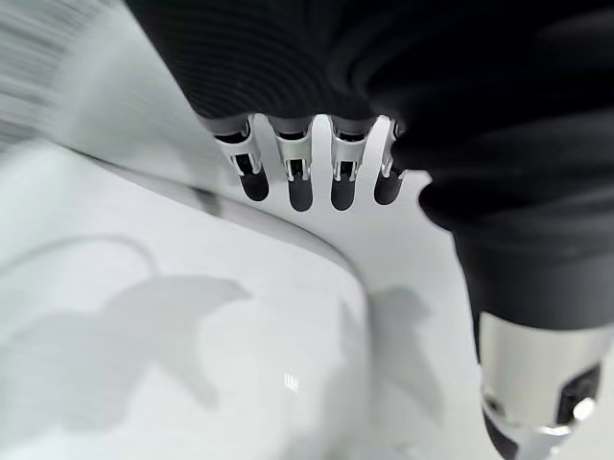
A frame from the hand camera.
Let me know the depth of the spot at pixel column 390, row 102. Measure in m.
around 0.064 m
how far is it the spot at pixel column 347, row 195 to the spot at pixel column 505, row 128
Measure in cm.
around 16.0 cm
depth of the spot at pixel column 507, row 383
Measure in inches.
around 3.6 in
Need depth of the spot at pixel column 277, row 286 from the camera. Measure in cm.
around 35.5 cm
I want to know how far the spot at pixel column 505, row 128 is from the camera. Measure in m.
around 0.052 m
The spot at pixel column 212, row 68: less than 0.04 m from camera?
no
